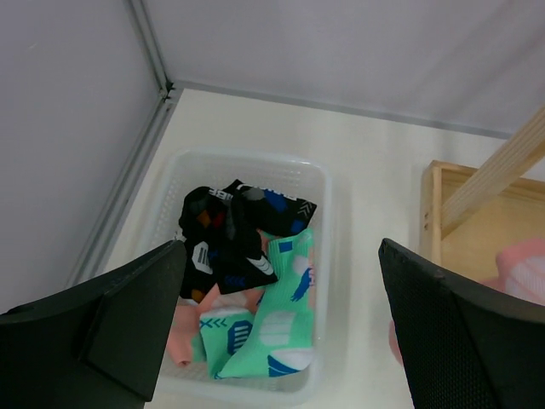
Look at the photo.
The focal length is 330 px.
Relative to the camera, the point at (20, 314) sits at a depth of 3 inches.
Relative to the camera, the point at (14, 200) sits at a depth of 18 inches.
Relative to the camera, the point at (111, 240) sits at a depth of 23 inches.
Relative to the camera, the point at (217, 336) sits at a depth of 17 inches.
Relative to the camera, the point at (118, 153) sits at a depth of 26 inches.
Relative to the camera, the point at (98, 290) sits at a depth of 4 inches.
